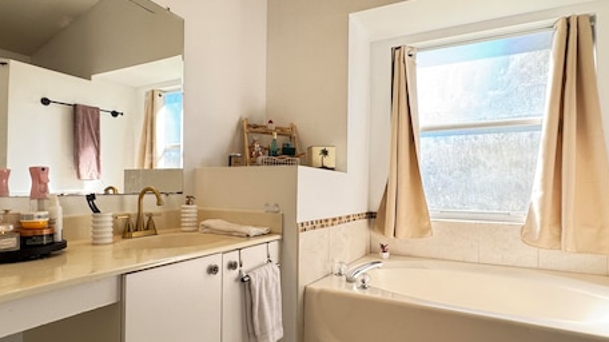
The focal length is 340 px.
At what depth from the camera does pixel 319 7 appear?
237cm

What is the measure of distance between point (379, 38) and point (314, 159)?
116 centimetres

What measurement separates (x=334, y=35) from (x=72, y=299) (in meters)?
2.04

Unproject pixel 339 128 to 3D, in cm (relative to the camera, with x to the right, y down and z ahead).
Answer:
(24, -27, 225)

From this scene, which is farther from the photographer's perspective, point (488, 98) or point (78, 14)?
point (488, 98)

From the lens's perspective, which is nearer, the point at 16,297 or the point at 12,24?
the point at 16,297

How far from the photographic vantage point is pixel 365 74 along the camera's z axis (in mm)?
2573

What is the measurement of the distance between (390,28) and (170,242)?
2050mm

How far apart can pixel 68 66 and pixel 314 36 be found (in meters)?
1.47

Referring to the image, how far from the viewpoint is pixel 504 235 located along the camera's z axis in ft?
7.19

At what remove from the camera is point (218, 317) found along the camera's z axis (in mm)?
1338

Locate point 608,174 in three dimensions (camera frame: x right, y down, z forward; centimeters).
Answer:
(174, 2, 188)

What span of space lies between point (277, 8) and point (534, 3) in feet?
5.52

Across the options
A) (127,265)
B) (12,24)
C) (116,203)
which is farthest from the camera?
(116,203)

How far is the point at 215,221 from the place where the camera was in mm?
1768

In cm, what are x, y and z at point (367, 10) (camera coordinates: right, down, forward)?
(41, -103, 223)

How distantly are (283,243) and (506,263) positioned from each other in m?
1.53

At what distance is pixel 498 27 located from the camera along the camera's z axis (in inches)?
89.9

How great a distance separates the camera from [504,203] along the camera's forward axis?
2.26 metres

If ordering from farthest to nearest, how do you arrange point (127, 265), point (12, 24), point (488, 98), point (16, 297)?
1. point (488, 98)
2. point (12, 24)
3. point (127, 265)
4. point (16, 297)

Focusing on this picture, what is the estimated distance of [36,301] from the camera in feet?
2.76

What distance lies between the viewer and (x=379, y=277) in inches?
85.5

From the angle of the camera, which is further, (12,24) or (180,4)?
(180,4)
